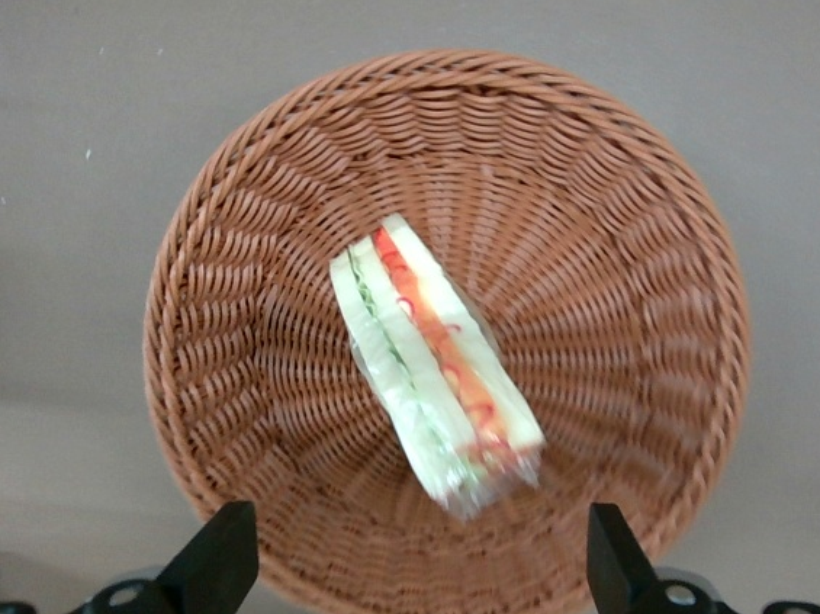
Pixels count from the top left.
Is the sandwich near (437, 369) less than 0.05 m away from the gripper tips or not?
=> No
Quick check: fingertips to the basket near (653, 266), along the approach axis, how far?
=> 0.140 m
How far is the basket near (653, 266) laterally from where the fingertips are?
=> Right 0.109 m
wrist cam says up or down from the gripper axis for the basket near (653, 266)?
=> Up
